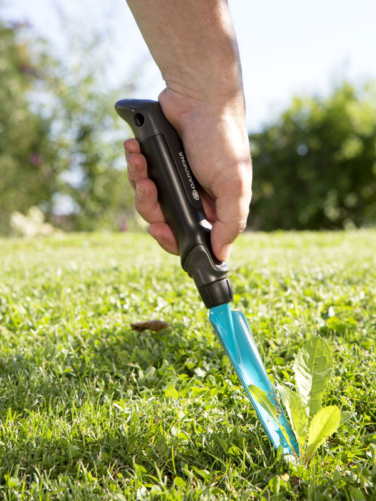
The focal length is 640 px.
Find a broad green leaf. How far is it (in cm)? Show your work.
Position in the image: (313, 372)
Edges: (309, 416), (316, 335)
Size in the image = √((316 − 309)² + (416 − 335)²) = 81 px
Physical size ≈ 5.5 cm
Depth = focal length × physical size ÷ size in the image = 640 × 5.5 ÷ 81 = 43.5 cm
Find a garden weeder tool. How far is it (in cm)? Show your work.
Position in the image: (202, 257)
Edges: (132, 99), (285, 452)
Size in the image = √((285 − 132)² + (452 − 99)²) = 385 px
Physical size ≈ 29.3 cm
Depth = focal length × physical size ÷ size in the image = 640 × 29.3 ÷ 385 = 48.7 cm
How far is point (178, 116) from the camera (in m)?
0.50
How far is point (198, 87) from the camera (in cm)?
47.6
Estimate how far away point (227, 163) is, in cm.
46.5
